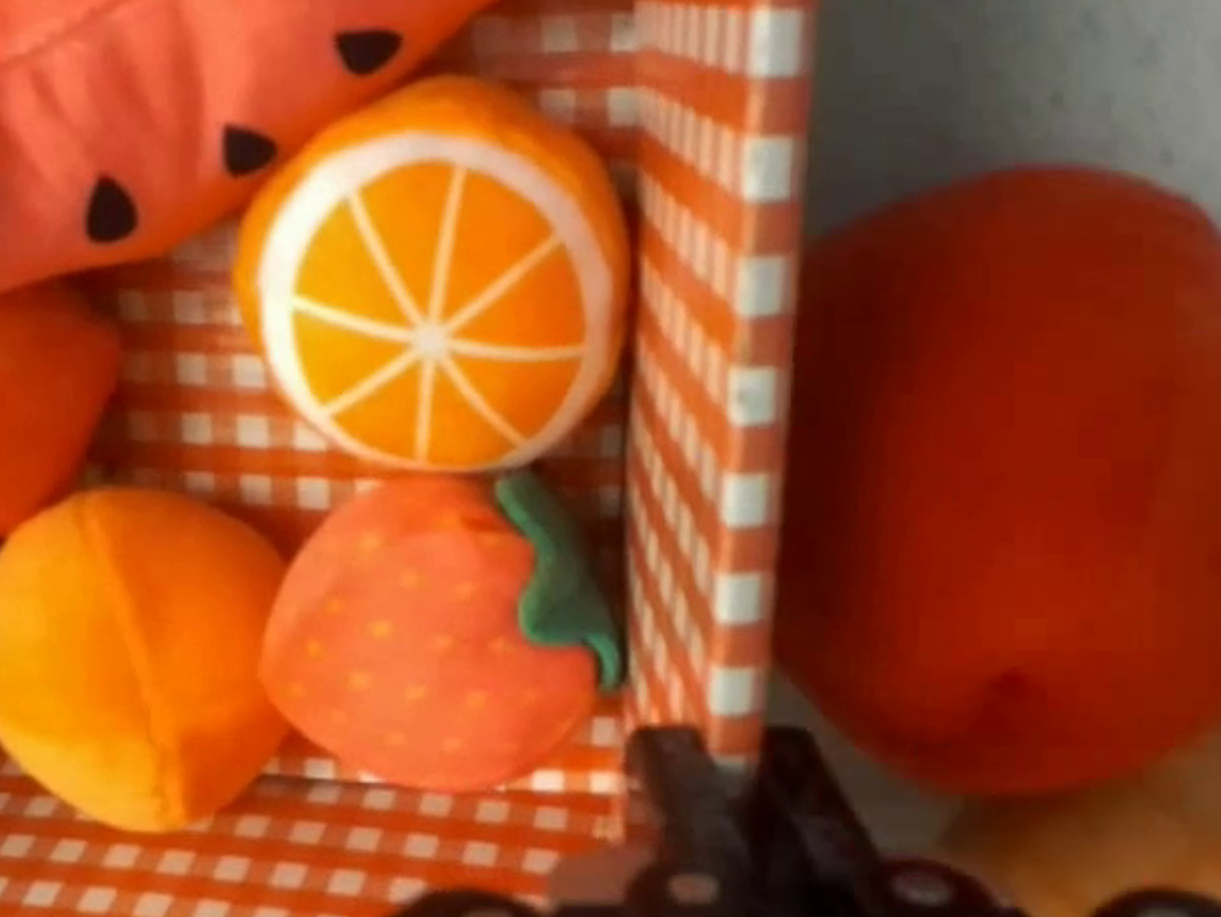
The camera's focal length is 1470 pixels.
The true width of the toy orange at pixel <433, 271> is 5.2 centimetres.
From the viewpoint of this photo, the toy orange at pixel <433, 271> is 19.2 centimetres away.
